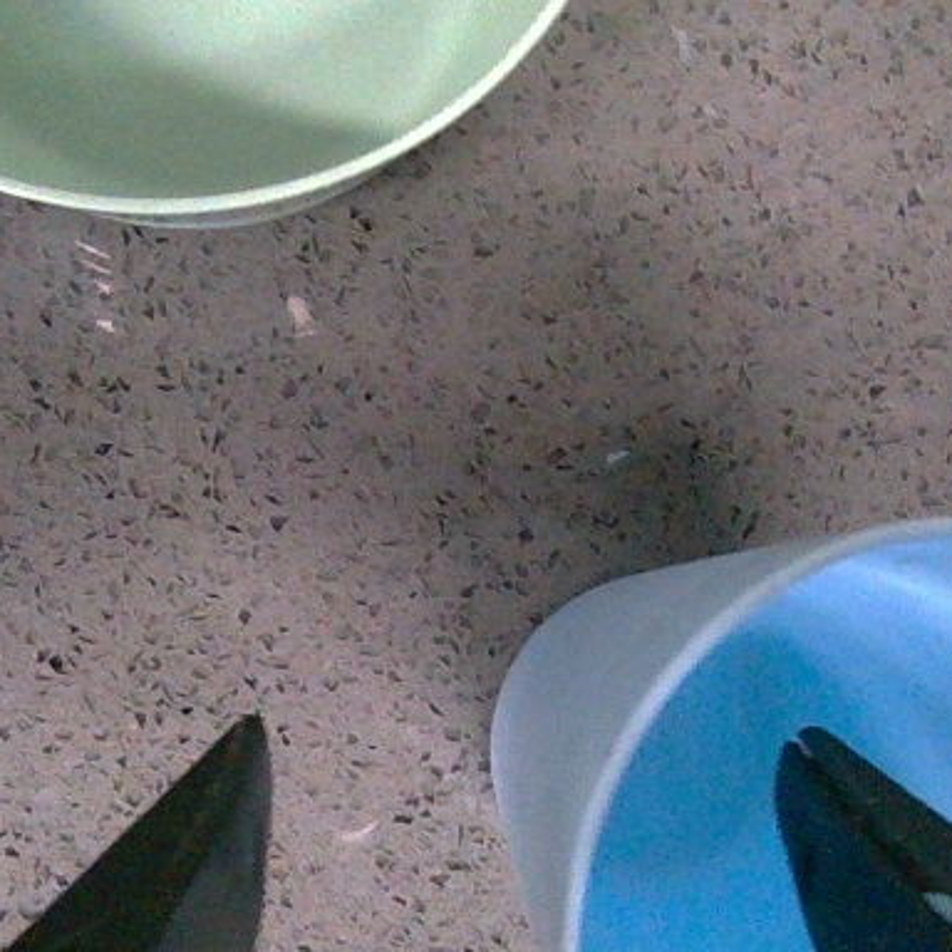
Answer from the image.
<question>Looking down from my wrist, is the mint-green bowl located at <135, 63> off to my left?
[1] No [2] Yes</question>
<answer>[2]</answer>
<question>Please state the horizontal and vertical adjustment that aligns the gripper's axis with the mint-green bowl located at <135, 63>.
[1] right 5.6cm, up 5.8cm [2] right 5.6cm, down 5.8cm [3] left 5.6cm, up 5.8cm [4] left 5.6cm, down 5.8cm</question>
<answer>[3]</answer>
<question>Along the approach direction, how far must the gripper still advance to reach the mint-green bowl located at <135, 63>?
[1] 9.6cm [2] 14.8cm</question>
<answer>[1]</answer>
